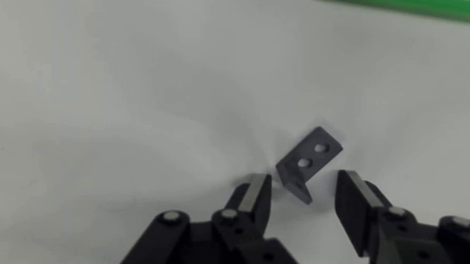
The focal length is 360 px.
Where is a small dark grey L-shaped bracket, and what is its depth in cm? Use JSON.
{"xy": [314, 156], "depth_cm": 15.7}
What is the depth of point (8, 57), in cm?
12.8
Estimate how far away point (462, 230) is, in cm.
11.5
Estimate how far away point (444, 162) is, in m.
0.170
